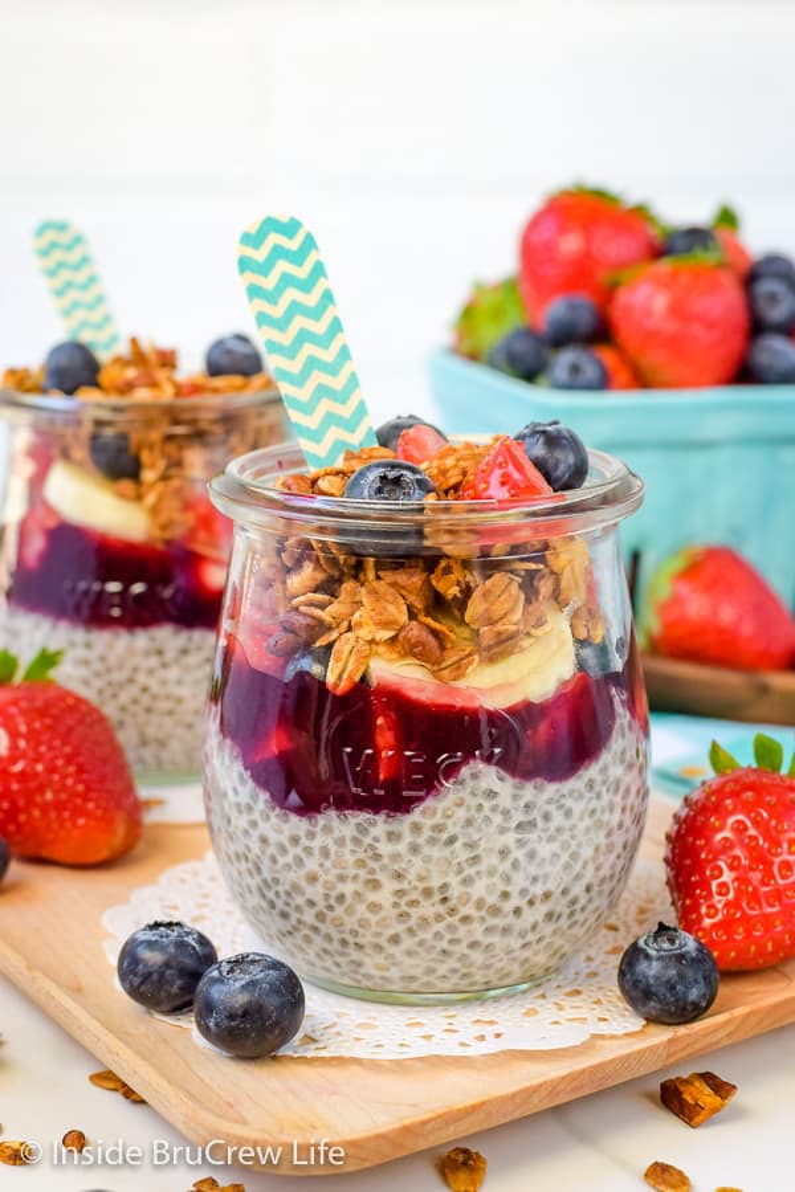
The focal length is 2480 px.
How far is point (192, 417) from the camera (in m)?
0.48
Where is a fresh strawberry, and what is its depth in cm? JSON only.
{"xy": [681, 322], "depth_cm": 58.6}
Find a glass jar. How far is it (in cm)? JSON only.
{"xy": [427, 730], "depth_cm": 37.8}
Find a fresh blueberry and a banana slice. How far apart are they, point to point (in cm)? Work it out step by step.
Fresh blueberry: pixel (249, 1005), depth ≈ 37.1 cm
Banana slice: pixel (505, 673), depth ≈ 38.0 cm
Gap across the image ≈ 6.3 cm
Depth gap = 38.0 - 37.1 = 0.9 cm
Straight-line distance = sqrt(gap across the image^2 + depth gap^2) = sqrt(6.3^2 + 0.9^2) = 6.4 cm
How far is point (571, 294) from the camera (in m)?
0.62
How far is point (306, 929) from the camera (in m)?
0.39
